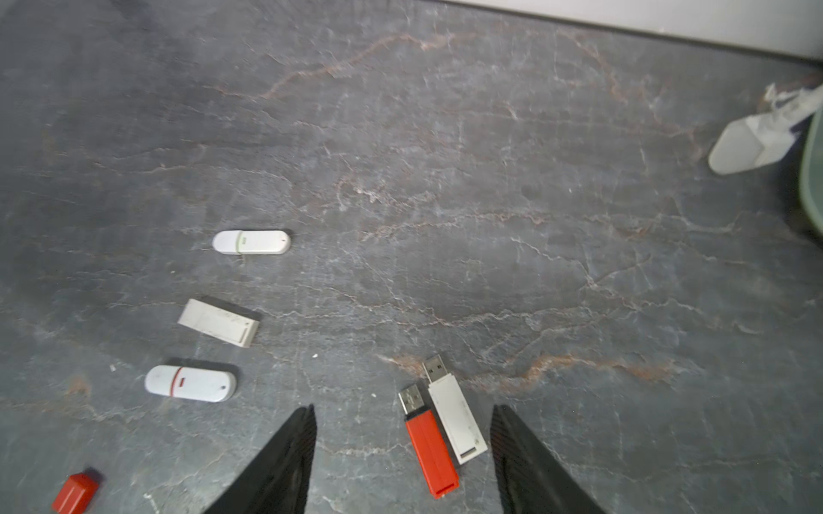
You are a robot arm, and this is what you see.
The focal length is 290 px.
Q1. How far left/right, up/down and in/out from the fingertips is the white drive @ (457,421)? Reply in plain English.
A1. The move is 3.0 centimetres right, 6.7 centimetres down and 4.7 centimetres forward.

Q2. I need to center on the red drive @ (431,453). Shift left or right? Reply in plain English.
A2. Right for the red drive @ (431,453).

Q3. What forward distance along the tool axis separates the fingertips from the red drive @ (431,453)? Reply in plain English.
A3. 3.7 centimetres forward.

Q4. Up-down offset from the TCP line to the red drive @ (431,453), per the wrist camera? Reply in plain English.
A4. 7.9 centimetres down in the tool frame.

